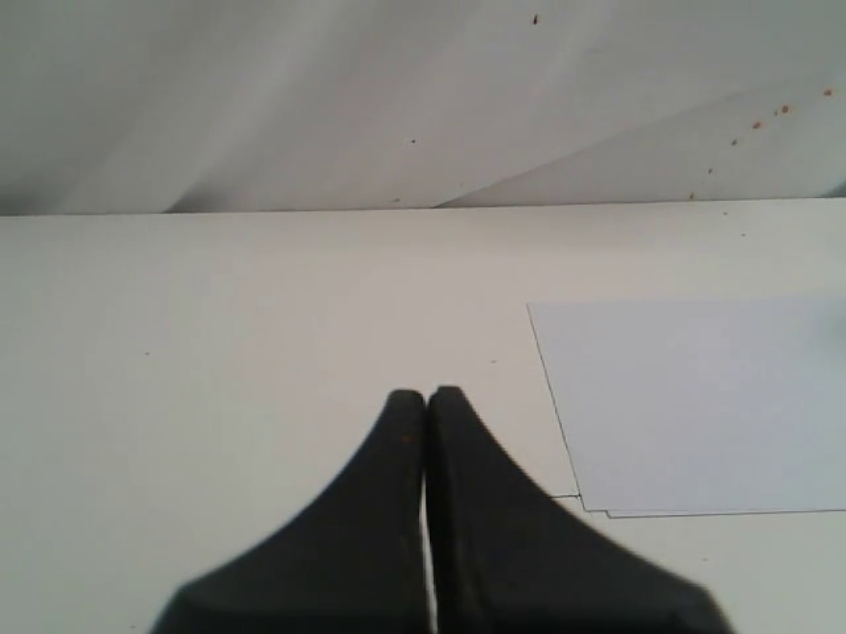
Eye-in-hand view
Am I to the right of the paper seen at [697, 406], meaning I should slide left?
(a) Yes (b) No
(b) No
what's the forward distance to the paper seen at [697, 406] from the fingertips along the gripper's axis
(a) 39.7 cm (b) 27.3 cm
(b) 27.3 cm
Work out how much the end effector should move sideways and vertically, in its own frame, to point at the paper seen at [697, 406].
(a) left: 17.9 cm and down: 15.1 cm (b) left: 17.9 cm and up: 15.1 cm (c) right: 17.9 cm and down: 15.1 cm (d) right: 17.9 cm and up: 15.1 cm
(c) right: 17.9 cm and down: 15.1 cm
